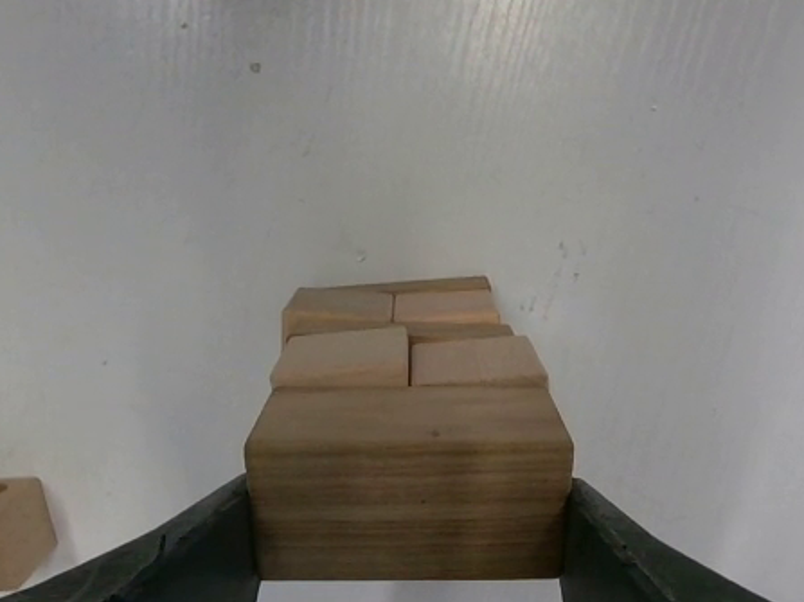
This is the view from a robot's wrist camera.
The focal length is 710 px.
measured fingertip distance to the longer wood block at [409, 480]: 0.022m.
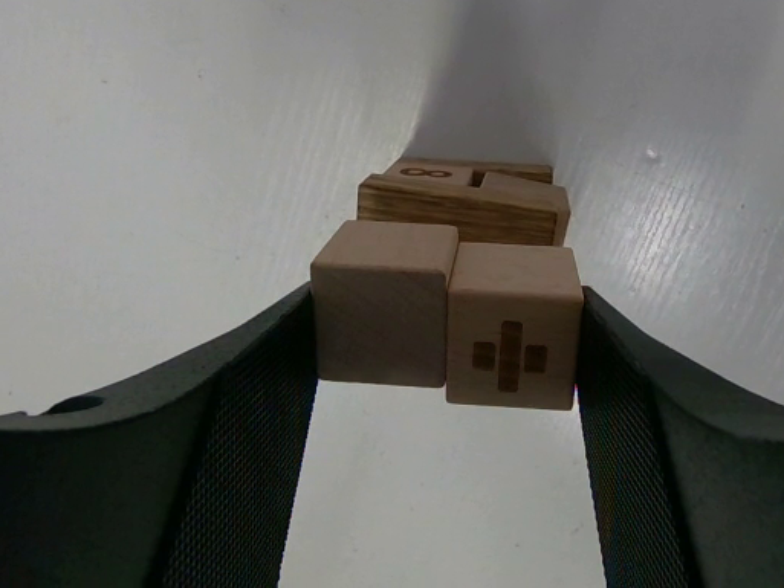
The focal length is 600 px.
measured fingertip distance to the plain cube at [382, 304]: 0.023m.
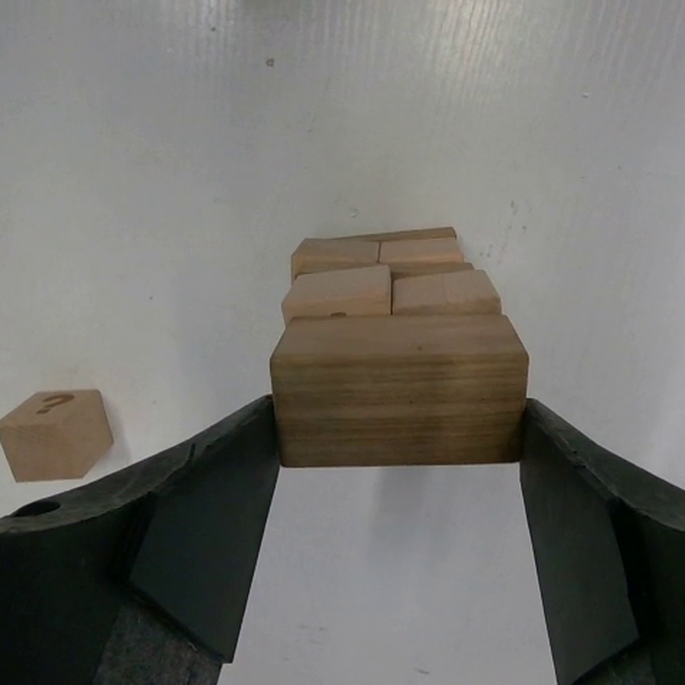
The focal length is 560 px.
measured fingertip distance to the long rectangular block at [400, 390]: 0.019m.
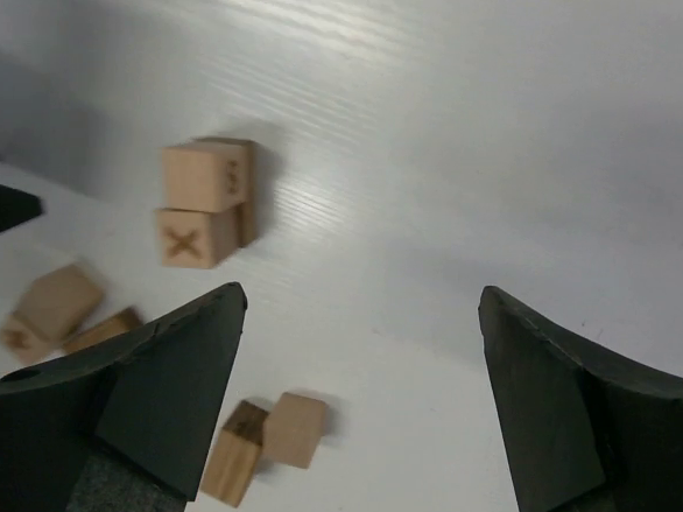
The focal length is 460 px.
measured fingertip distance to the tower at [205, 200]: 0.109m.
